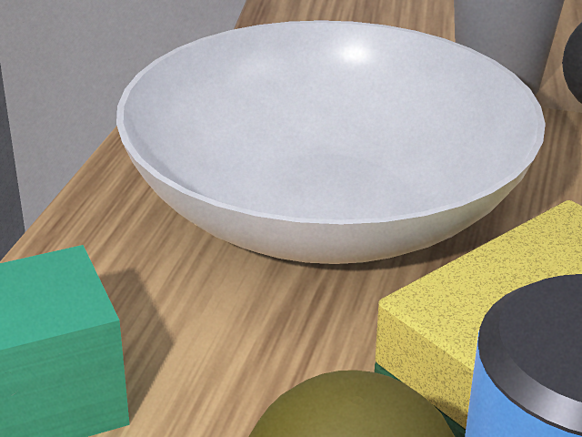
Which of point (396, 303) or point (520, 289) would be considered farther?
point (396, 303)

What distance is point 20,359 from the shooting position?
1.210 ft

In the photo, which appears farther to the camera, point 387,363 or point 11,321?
point 387,363

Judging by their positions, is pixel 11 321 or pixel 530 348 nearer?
pixel 530 348

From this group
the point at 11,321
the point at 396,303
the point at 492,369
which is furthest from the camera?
the point at 396,303

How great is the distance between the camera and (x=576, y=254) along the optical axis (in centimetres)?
43.1

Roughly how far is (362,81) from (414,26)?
0.14 meters

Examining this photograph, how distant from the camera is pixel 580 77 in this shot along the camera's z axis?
0.58 metres

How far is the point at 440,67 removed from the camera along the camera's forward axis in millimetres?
562

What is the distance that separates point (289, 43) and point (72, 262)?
21.8 centimetres

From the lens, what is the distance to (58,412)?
0.39m

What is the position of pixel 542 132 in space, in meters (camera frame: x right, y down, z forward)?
(0.108, -0.037, 0.482)

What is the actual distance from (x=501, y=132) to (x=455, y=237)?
0.06 meters

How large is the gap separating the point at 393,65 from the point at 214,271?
161 millimetres

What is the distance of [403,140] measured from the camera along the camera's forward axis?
0.56 m

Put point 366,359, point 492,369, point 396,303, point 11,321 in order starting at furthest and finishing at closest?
1. point 366,359
2. point 396,303
3. point 11,321
4. point 492,369

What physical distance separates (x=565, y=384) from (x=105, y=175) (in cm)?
35.9

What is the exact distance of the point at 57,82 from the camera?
201.7 cm

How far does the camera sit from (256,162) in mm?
550

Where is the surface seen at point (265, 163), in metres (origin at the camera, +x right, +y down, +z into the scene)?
(-0.013, -0.027, 0.550)

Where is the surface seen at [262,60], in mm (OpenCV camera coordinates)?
(-15, -81, 575)

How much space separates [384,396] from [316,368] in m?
0.11

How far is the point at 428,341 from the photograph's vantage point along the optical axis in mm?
391
